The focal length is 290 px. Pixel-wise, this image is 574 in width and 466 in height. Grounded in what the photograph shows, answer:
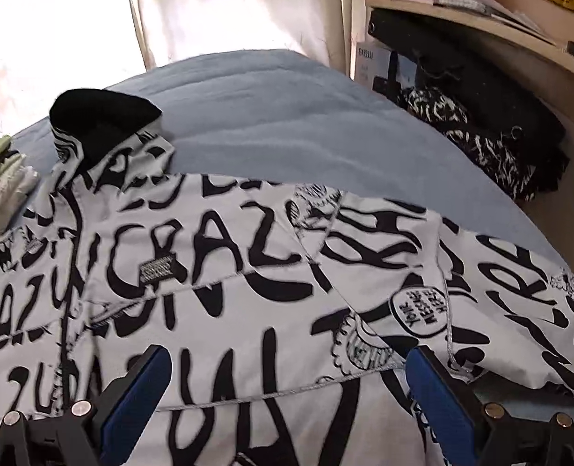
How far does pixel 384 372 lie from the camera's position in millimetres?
175

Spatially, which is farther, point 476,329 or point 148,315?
point 148,315

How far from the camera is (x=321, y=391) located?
173 mm

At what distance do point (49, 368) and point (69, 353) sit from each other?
32 mm

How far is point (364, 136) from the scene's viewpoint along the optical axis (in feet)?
1.414

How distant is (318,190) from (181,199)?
166 mm

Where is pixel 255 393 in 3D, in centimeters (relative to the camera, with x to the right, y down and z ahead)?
(-2.2, 11.0, 17.5)

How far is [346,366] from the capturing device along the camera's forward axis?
18.0cm

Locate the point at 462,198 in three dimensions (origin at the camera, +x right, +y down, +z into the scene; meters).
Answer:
(0.230, -0.052, 0.325)

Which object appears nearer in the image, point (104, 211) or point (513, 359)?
point (513, 359)

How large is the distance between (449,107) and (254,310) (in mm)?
799

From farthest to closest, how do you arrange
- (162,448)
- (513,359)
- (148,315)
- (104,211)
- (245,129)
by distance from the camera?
(245,129) > (104,211) > (148,315) > (162,448) > (513,359)

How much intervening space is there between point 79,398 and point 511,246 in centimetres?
46.6

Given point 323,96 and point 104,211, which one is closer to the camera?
point 104,211

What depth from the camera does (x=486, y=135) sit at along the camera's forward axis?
0.576m

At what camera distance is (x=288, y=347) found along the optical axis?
0.195m

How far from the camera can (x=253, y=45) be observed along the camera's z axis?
0.983m

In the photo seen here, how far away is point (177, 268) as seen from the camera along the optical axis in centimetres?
26.0

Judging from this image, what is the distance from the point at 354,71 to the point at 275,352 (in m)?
1.279

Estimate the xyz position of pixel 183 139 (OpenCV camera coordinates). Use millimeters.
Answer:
(-175, -162, 450)

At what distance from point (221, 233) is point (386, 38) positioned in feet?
3.125

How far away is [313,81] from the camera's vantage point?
0.630 metres

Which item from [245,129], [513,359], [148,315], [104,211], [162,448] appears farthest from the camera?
[245,129]
